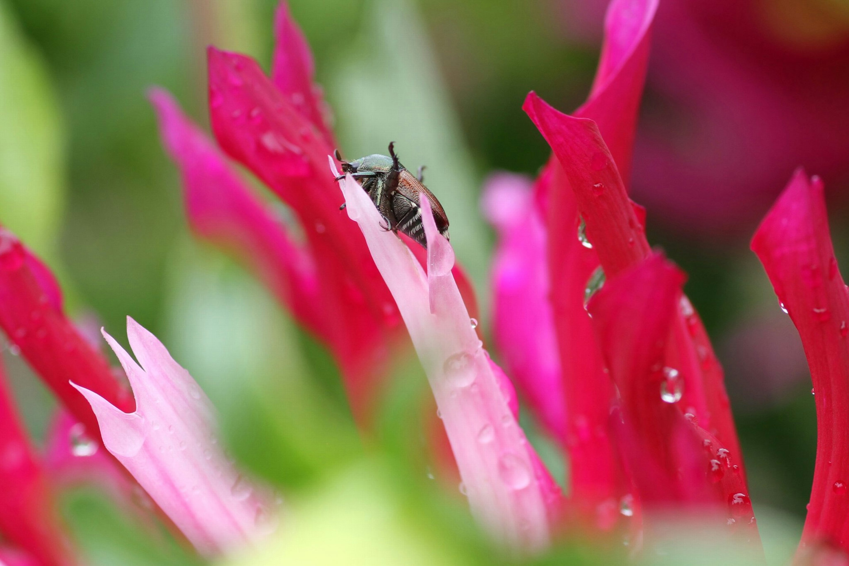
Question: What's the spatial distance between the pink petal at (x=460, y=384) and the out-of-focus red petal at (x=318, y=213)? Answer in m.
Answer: Close to 0.022 meters.

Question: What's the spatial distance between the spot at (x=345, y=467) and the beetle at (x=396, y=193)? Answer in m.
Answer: Close to 0.046 meters.

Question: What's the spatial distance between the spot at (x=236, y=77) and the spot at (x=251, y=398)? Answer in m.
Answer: Close to 0.043 meters.

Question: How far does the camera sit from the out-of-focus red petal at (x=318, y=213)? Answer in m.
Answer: It's about 0.112 meters away.

